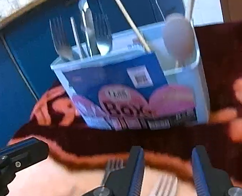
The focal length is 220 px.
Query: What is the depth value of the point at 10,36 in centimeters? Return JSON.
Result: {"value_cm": 68.6}
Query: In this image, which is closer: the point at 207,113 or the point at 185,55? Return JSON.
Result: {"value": "point at 185,55"}
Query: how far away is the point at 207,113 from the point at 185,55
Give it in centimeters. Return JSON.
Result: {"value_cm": 10.4}
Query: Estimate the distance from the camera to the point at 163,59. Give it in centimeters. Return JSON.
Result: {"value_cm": 27.2}
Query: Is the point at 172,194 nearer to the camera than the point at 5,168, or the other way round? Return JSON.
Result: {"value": "point at 5,168"}
